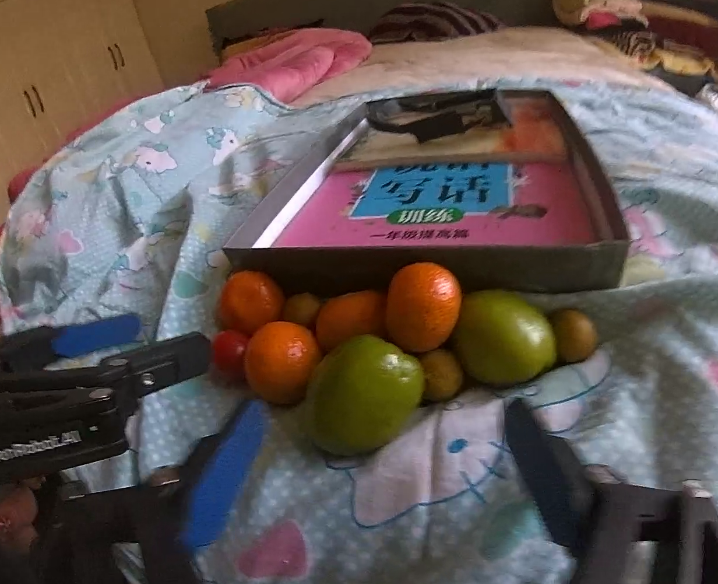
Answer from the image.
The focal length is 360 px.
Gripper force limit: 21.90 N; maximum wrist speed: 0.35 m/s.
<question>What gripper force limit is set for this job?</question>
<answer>The gripper force limit is 21.90 N.</answer>
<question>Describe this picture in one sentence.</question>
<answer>Robot grippers reach over a bed with a light blue cartoon-patterned cover, where orange, green, red and brownish fruits lie in front of a shallow box holding a pink book.</answer>
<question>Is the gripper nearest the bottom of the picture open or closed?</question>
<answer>The gripper is open.</answer>
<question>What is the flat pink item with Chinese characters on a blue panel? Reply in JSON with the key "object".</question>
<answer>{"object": "book"}</answer>
<question>is the pink exercise book @ <440, 220> further away than 11 centimetres from cam
Yes or no?</question>
<answer>yes</answer>
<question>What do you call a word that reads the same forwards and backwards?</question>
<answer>A palindrome</answer>
